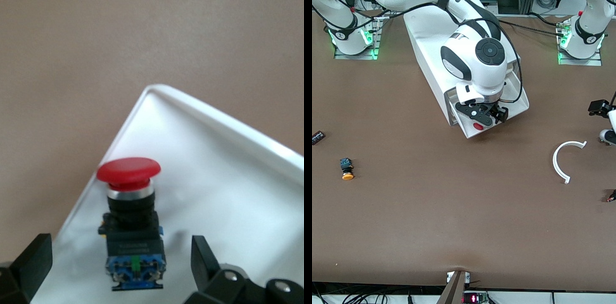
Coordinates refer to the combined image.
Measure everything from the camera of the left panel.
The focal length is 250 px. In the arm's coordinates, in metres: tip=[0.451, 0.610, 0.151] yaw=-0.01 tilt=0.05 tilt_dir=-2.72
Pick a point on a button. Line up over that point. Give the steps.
Button: at (131, 221)
Going straight down, the gripper lands at: (124, 242)
Gap right in the image ≈ 0.007 m
Gap up in the image ≈ 0.020 m
Image right, in the arm's axes = (cos(yaw), sin(yaw)) = (cos(-0.01), sin(-0.01)) = (1.000, -0.010)
Image up, in the arm's axes = (-sin(yaw), cos(yaw)) = (0.010, 1.000)
Move = gap right × image right + gap up × image up = 0.007 × (1.000, -0.010) + 0.020 × (0.010, 1.000) = (0.007, 0.020) m
New position = tip + move = (0.451, 0.610) + (0.007, 0.020) = (0.458, 0.630) m
Distance to move = √(0.007² + 0.020²) = 0.021 m
Lined up before moving (within 0.02 m)? 0.021 ≥ 0.02, so no
